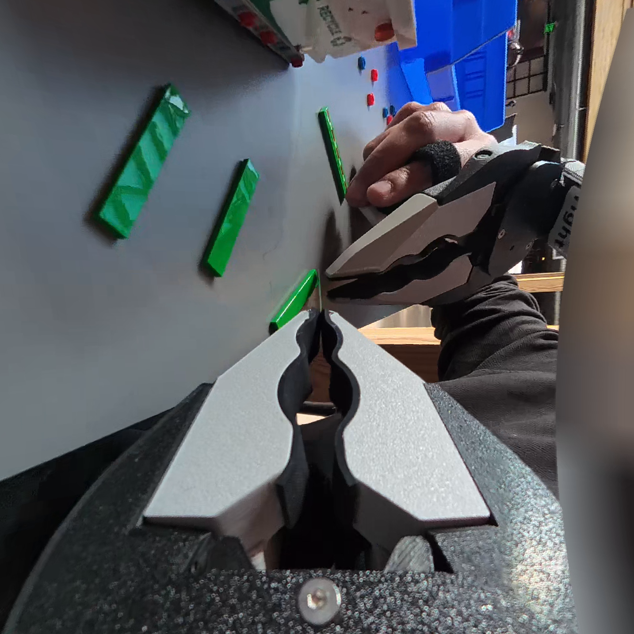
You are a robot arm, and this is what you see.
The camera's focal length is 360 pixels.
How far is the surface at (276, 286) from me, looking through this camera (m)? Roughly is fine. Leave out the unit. 0.16
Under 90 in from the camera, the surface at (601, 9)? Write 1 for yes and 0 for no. 0
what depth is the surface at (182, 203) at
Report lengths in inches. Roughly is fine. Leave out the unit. 4
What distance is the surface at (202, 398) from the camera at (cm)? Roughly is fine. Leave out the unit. 9
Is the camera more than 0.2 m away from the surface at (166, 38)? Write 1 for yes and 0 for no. 0
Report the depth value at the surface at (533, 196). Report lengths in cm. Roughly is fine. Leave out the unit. 21
